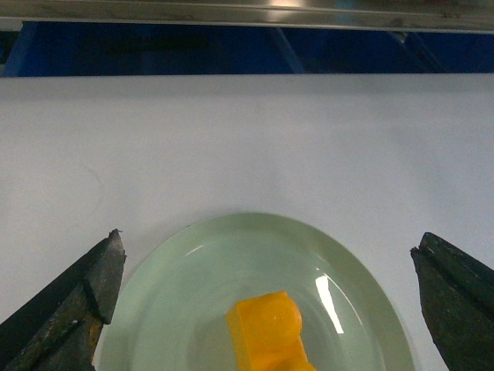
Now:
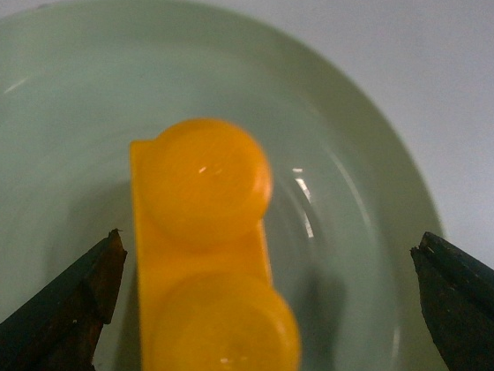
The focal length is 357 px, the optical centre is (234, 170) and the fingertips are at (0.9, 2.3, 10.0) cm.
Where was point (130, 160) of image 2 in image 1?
[237, 311]
